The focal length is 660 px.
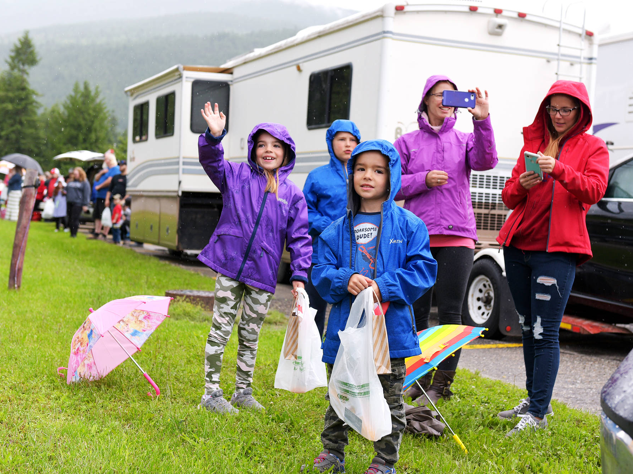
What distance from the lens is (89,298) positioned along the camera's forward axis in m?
7.08

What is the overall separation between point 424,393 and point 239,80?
8602 millimetres

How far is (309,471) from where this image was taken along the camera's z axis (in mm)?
2929

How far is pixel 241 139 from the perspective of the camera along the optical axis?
35.2ft

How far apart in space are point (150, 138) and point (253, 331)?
33.0 feet

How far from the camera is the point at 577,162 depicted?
356 centimetres

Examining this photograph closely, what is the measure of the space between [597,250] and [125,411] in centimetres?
432

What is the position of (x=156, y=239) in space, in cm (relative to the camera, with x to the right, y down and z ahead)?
(-310, 6, 1289)

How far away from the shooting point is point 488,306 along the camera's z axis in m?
6.78

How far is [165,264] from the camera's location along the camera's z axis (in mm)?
11416

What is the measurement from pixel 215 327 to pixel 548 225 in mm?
1963

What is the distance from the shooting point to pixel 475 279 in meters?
6.92

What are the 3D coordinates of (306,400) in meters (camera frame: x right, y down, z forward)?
(-0.06, 1.02, 4.13)

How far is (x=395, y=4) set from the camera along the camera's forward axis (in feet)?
24.1

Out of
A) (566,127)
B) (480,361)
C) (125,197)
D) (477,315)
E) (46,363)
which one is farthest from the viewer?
(125,197)

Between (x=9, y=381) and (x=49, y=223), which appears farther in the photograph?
(x=49, y=223)

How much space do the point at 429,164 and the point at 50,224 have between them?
69.7 ft

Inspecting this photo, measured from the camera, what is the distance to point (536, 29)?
782 cm

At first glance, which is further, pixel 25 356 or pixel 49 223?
pixel 49 223

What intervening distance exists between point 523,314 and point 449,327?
46cm

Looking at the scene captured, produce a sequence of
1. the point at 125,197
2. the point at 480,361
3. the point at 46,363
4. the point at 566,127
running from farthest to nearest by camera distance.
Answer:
the point at 125,197, the point at 480,361, the point at 46,363, the point at 566,127

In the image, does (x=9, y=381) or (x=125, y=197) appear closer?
(x=9, y=381)

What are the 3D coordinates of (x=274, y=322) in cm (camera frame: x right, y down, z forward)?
(-43, 88, 678)
